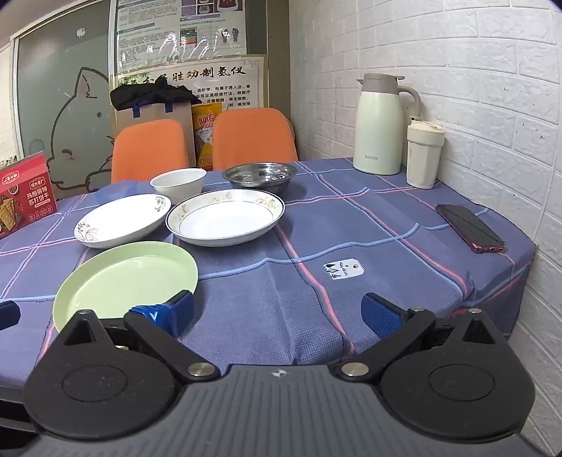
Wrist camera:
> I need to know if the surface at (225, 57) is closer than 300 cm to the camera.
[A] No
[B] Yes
B
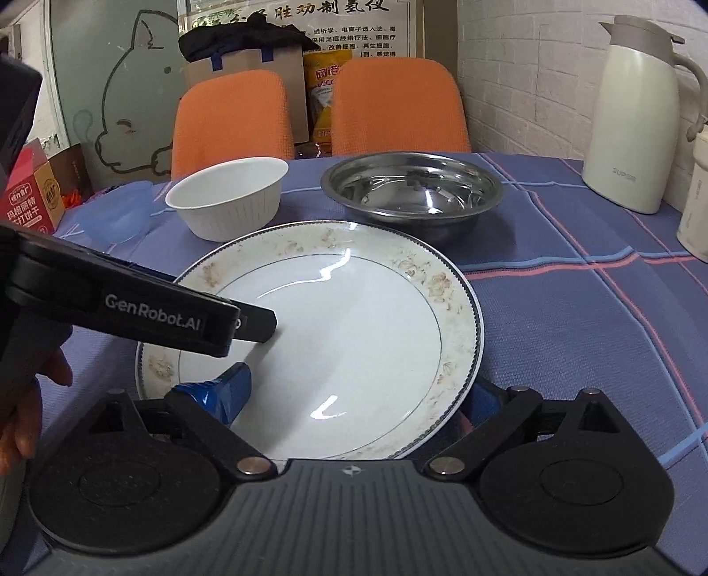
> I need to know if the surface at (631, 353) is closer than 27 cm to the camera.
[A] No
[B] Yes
B
